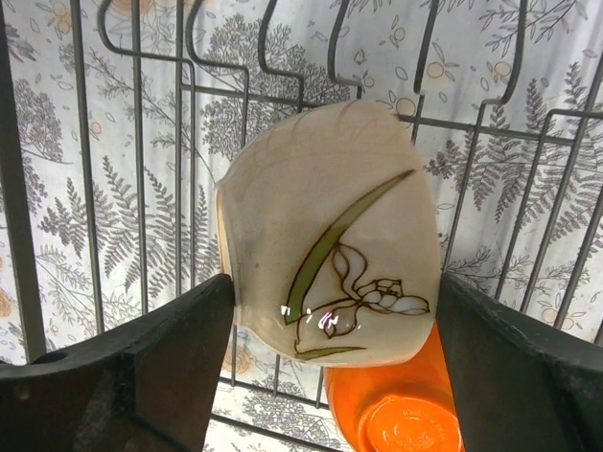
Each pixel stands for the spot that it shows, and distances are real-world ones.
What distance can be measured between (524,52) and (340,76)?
96 millimetres

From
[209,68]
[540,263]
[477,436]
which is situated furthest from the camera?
[209,68]

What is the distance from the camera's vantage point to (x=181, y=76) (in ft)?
0.849

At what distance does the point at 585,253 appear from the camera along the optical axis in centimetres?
21.9

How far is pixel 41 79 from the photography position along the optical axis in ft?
0.948

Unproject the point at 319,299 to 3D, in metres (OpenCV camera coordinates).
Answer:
(0.006, 0.024, 0.134)

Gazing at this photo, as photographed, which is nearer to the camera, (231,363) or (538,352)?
(538,352)

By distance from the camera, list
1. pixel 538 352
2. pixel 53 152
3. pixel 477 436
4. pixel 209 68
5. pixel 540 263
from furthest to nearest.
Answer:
pixel 53 152
pixel 209 68
pixel 540 263
pixel 477 436
pixel 538 352

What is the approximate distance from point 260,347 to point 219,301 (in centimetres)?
18.2

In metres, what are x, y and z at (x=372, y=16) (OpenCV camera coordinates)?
(0.038, -0.111, 0.217)

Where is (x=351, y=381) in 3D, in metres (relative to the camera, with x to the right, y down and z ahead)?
(0.026, 0.080, 0.209)

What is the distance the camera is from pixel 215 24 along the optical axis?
0.243 m

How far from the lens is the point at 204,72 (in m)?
0.254

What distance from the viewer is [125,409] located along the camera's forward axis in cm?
7.7

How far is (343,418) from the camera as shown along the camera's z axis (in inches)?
8.41

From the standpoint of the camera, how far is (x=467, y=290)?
0.117 metres

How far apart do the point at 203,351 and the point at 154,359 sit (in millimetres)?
31

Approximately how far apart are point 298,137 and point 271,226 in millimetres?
33

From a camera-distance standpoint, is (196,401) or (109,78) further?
(109,78)

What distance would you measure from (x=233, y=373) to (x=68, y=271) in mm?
151

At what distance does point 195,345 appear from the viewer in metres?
0.111

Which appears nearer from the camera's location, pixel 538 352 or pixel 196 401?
pixel 538 352

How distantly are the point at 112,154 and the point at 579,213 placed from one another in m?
0.292
